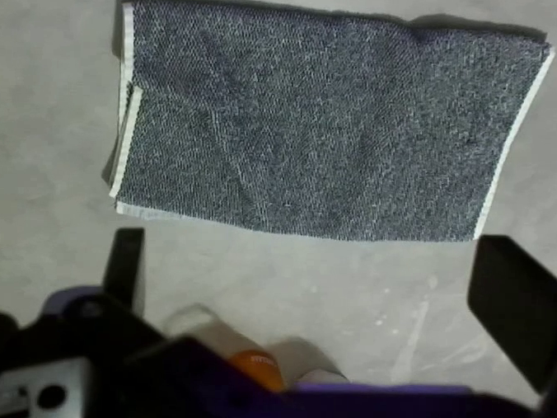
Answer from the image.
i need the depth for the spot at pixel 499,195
From the viewpoint of this photo, the spot at pixel 499,195 is 28.9in away.
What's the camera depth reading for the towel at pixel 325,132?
In this image, the depth of the towel at pixel 325,132 is roughly 24.3in.
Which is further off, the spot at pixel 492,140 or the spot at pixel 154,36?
Of the spot at pixel 492,140 and the spot at pixel 154,36, the one with the larger depth is the spot at pixel 492,140.
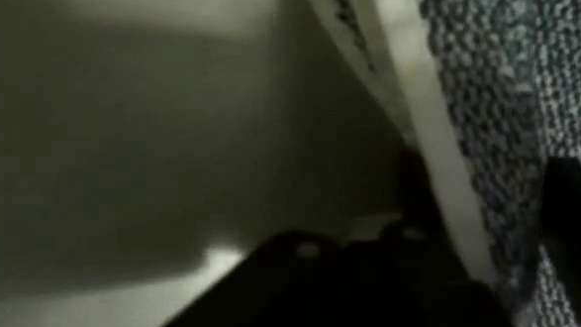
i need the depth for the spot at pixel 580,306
From the viewpoint of this photo, the spot at pixel 580,306 is 5.8in away.
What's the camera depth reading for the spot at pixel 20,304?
In this image, the depth of the spot at pixel 20,304 is roughly 5.6in.
